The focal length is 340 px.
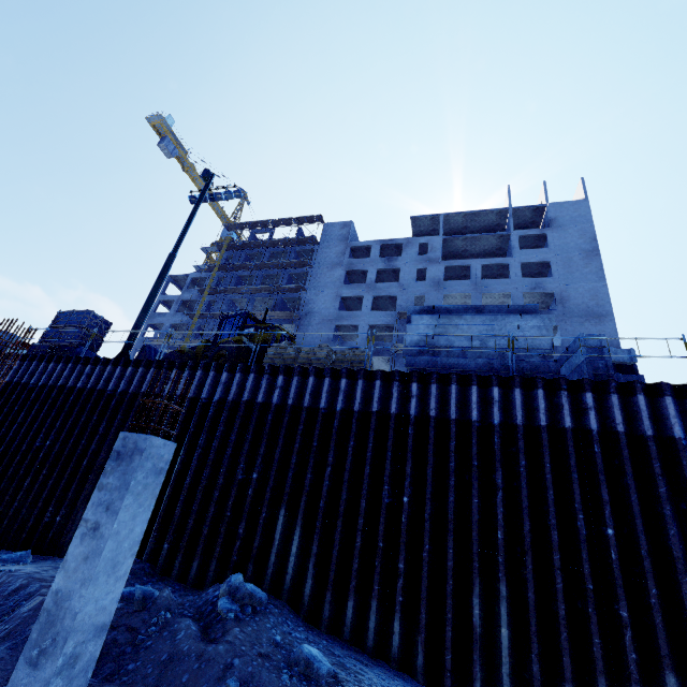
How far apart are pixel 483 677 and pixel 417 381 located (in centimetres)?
594

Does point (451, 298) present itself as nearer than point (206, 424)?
No

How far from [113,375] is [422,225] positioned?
1663 inches

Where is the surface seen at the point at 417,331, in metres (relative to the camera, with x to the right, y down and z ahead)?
(2.30, -0.39, 10.75)

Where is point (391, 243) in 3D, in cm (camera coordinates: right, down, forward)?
(610, -1281, 4384)

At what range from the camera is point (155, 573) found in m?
8.56

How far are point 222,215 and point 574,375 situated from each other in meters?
75.0

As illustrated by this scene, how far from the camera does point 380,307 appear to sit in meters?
43.6

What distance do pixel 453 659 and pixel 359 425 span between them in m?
4.93

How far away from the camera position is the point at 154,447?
5.37 m

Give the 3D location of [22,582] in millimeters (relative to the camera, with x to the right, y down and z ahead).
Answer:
(-6712, 4987, 7172)

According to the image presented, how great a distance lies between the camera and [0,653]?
542cm

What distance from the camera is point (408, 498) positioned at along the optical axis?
7973 mm

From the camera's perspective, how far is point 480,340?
33.0 ft

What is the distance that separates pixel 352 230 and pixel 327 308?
13.4 meters

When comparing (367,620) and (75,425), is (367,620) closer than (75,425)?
Yes

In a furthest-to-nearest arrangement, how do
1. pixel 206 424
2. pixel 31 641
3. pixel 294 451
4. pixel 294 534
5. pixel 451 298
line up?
1. pixel 451 298
2. pixel 206 424
3. pixel 294 451
4. pixel 294 534
5. pixel 31 641

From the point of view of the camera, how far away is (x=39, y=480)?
10969 millimetres

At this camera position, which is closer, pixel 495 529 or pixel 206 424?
pixel 495 529

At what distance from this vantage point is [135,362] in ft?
40.6

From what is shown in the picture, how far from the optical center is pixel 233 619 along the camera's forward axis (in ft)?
20.5

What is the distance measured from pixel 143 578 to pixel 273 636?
4.13 meters

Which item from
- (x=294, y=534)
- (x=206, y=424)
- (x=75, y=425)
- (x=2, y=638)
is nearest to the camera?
(x=2, y=638)
